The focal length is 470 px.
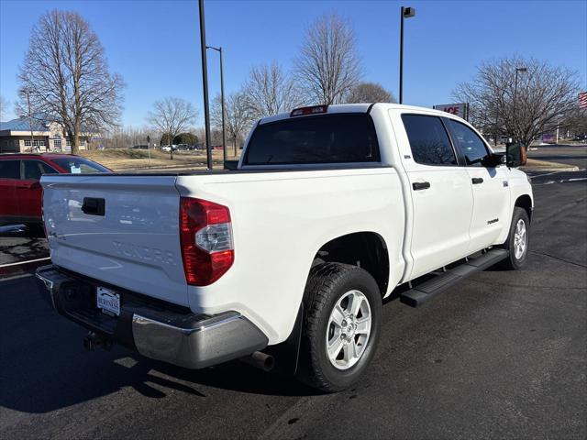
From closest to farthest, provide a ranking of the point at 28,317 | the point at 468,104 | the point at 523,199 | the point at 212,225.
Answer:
the point at 212,225, the point at 28,317, the point at 523,199, the point at 468,104

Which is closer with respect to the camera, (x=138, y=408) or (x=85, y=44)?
(x=138, y=408)

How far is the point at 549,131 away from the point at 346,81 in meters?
14.0

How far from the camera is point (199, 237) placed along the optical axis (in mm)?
2303

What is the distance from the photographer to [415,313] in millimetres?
4691

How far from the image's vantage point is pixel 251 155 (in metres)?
4.76

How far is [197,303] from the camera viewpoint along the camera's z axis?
7.73ft

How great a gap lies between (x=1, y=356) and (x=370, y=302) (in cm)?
304

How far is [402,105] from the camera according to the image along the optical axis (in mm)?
4102

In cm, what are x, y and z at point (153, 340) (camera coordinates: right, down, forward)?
(-73, 63, 241)

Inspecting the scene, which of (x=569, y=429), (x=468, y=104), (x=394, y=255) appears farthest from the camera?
(x=468, y=104)

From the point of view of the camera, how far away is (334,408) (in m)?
2.96

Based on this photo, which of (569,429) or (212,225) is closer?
(212,225)

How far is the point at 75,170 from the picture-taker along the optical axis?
873 centimetres

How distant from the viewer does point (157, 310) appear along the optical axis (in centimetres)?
253

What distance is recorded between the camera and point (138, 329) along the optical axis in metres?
2.47

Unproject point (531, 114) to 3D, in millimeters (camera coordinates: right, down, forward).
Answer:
(15328, -6822, 29969)

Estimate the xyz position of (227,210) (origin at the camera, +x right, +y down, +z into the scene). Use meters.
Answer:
(-0.33, -0.05, 2.32)

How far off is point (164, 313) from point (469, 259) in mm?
3575

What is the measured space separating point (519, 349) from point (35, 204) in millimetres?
8303

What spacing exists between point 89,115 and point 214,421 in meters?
47.2

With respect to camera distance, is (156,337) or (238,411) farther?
(238,411)

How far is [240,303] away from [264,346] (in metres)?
0.31
